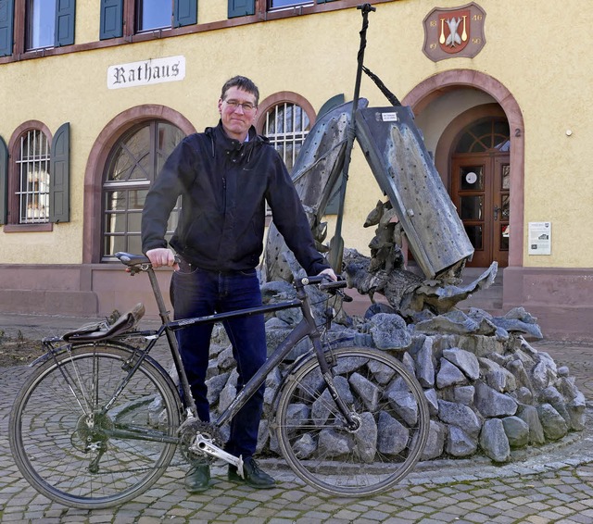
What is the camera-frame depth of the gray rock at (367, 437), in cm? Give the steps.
Opposite edges: (367, 411), (364, 462)
Physical size across the line of sight ≈ 24.5 cm
Size in pixels = √((367 − 364)² + (462 − 411)²) = 51 px
Focal length ≈ 710 px
Depth = focal length × physical size / size in pixels = 710 × 24.5 / 51 = 341.1 cm
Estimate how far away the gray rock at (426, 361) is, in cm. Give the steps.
Opposite edges: (426, 336), (426, 387)
Physical size across the line of sight ≈ 29.2 cm
Size in pixels = 387 − 336 = 51 px
Depth = focal length × physical size / size in pixels = 710 × 29.2 / 51 = 406.5 cm
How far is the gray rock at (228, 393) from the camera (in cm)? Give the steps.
Opposite edges: (238, 374), (218, 411)
Physical size across the line of sight ≈ 24.0 cm
Size in pixels = √((238 − 218)² + (411 − 374)²) = 42 px
Depth = focal length × physical size / size in pixels = 710 × 24.0 / 42 = 405.7 cm
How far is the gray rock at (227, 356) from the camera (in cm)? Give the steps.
Opposite edges: (230, 344), (230, 369)
Physical size across the line of sight ≈ 15.4 cm
Size in pixels = 369 − 344 = 25 px
Depth = focal length × physical size / size in pixels = 710 × 15.4 / 25 = 437.4 cm
